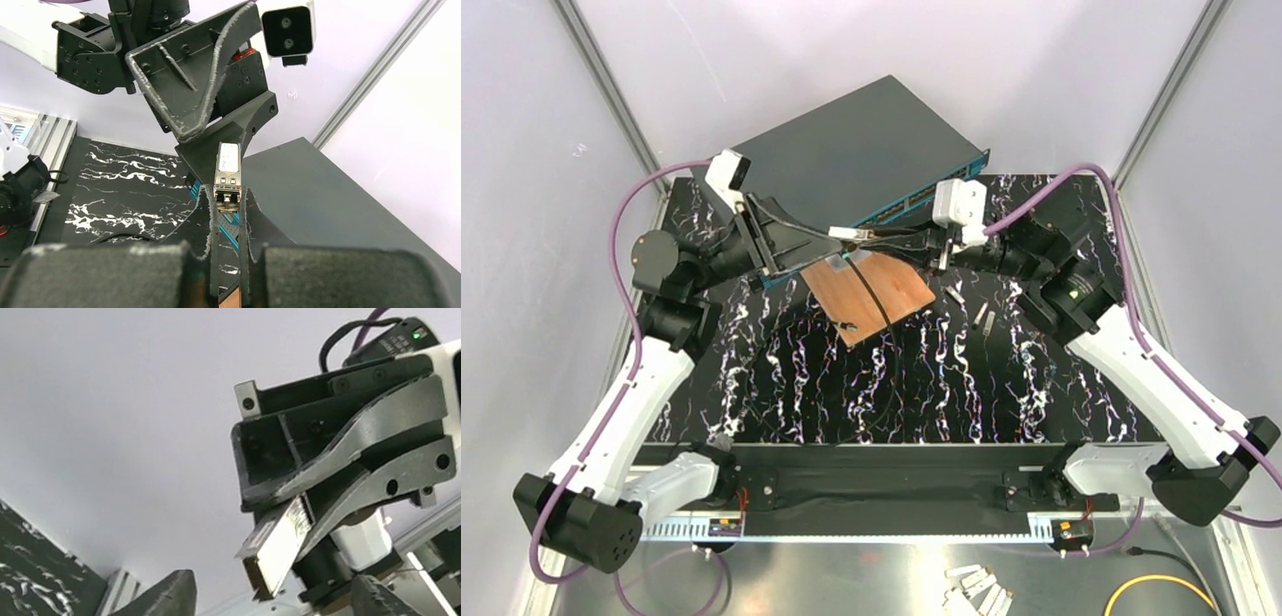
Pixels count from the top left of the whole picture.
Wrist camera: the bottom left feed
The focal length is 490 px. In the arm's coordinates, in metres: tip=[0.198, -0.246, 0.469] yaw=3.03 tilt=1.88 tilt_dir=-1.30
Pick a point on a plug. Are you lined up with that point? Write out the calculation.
Plug: at (275, 551)
Going straight down, the gripper lands at: (272, 582)
Offset right in the image ~ -0.008 m
Offset up in the image ~ -0.002 m
Image right, in the arm's axes = (cos(yaw), sin(yaw)) = (cos(3.03), sin(3.03)) = (-0.994, 0.111)
Image up, in the arm's axes = (-sin(yaw), cos(yaw)) = (-0.111, -0.994)
Move = offset right * image right + offset up * image up = -0.008 * (-0.994, 0.111) + (-0.002) * (-0.111, -0.994) = (0.008, 0.001) m
Target = tip + move = (0.198, -0.246) + (0.008, 0.001) = (0.206, -0.245) m
Distance to move = sqrt(0.008**2 + 0.001**2) = 0.008 m
Lined up (within 0.02 m)? 0.008 < 0.02, so yes
